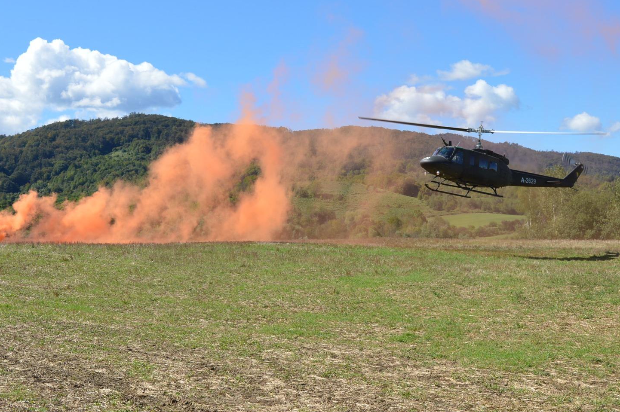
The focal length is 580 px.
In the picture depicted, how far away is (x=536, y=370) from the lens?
45.8 feet

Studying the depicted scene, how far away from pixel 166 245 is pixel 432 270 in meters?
20.1

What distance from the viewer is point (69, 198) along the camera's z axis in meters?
67.0

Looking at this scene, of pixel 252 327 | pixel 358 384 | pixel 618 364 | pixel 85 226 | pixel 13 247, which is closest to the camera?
pixel 358 384

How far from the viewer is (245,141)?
67774mm

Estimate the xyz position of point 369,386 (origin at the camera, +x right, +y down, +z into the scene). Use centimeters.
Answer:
(125, 380, 1217)

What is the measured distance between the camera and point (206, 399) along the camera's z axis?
1089 cm

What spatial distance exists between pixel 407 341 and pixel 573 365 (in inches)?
179

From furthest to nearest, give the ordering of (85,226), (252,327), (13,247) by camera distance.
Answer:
(85,226), (13,247), (252,327)

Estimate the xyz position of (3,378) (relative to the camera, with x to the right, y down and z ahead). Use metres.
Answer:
(-5.90, 3.33, 11.37)

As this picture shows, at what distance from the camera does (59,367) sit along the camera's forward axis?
40.8 feet

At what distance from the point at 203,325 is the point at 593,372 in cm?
1119

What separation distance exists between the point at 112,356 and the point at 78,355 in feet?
2.43

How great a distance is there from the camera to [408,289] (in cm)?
2517

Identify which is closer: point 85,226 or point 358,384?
point 358,384

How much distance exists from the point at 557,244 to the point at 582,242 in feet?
8.90

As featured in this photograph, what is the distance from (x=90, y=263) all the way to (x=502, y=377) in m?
24.4

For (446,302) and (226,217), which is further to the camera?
(226,217)

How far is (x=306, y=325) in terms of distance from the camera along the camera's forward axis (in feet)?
61.5

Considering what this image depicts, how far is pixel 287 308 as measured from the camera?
21484 millimetres

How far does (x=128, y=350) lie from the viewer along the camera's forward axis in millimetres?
14601

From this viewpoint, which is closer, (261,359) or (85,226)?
(261,359)

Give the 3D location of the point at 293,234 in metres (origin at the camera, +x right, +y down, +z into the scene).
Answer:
(-2.12, 3.74, 75.07)
